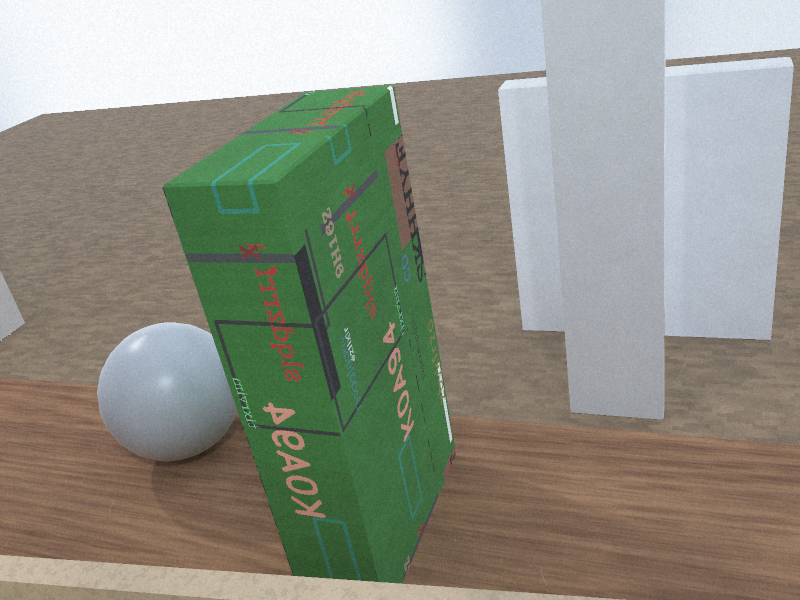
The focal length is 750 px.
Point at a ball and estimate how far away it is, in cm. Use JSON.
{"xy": [166, 392], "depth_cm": 33.4}
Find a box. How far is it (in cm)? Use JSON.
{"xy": [325, 326], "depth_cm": 21.9}
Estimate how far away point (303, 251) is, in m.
0.206
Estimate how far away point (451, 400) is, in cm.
179.4
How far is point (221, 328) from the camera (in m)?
0.224
